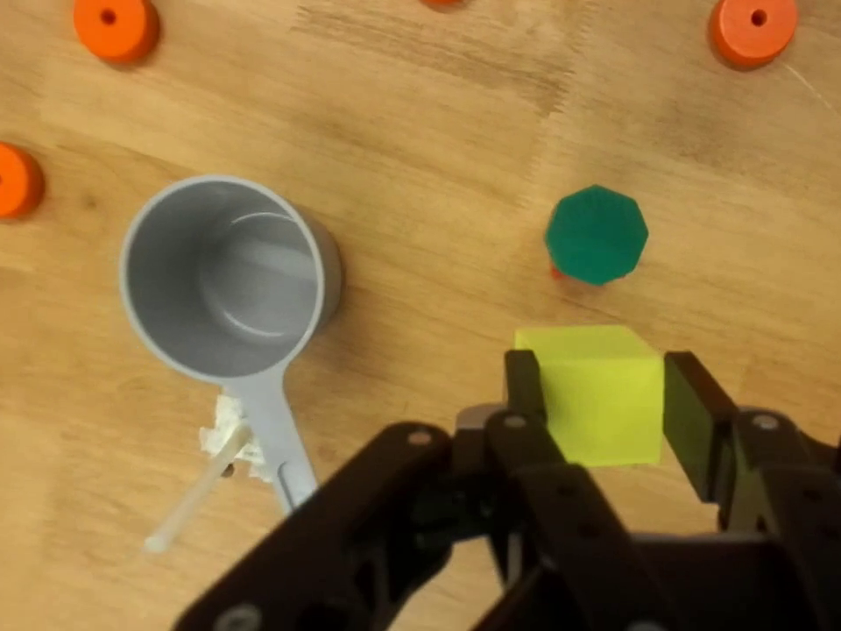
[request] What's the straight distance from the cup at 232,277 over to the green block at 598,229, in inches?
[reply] Just about 7.3 in.
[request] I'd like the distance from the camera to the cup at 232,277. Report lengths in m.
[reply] I'd say 0.322 m.
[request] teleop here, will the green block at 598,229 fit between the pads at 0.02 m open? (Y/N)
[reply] N.
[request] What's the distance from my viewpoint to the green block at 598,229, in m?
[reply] 0.250 m, roughly.
